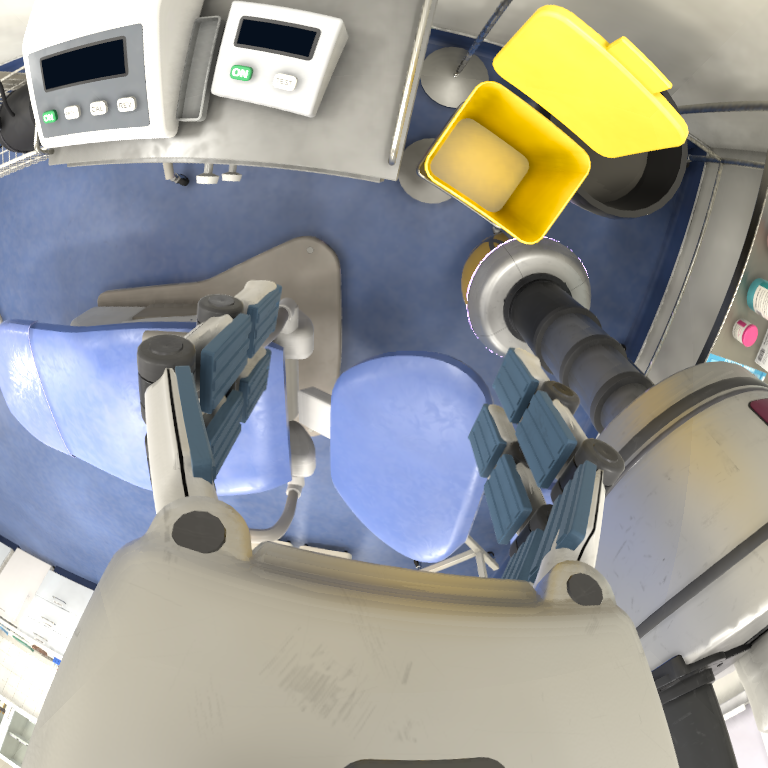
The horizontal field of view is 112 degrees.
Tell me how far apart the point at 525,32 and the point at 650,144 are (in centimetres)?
14.2

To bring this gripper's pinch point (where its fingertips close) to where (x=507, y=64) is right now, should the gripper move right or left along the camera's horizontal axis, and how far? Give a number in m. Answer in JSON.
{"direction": "right", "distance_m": 0.112}

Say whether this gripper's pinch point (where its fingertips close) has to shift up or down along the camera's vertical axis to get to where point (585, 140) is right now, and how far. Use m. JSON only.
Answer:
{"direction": "up", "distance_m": 0.247}

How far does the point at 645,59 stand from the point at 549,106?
0.145 meters

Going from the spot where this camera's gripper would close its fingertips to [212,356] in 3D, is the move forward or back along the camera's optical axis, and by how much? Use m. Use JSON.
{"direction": "back", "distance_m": 0.059}

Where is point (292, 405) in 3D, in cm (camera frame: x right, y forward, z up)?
(-28.9, 122.1, -6.8)

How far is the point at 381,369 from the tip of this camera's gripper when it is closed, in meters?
0.664

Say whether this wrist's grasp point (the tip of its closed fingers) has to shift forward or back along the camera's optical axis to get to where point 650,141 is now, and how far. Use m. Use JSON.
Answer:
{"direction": "forward", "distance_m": 0.088}

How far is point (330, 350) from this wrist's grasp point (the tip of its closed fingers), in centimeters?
130.6

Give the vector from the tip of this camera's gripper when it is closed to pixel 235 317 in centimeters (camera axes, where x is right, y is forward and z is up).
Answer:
(-4.5, -3.6, 2.0)

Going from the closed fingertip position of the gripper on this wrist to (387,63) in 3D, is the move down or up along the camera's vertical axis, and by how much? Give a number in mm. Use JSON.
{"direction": "up", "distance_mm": 338}

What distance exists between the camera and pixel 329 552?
1.996 m

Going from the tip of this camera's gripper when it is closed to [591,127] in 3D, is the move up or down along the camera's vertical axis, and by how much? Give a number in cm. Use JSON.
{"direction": "up", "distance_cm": 24.2}

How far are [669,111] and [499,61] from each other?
159 mm

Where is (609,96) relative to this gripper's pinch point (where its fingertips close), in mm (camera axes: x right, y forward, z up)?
(181, 71, 230)

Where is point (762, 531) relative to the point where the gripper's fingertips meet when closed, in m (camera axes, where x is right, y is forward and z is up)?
(0.275, 0.028, -0.108)

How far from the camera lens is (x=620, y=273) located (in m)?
1.277

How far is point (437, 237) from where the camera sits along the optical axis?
1.255 metres

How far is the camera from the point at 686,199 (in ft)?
3.498

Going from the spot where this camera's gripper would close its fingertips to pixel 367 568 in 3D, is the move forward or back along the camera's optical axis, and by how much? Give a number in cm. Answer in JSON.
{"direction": "back", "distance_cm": 9.4}
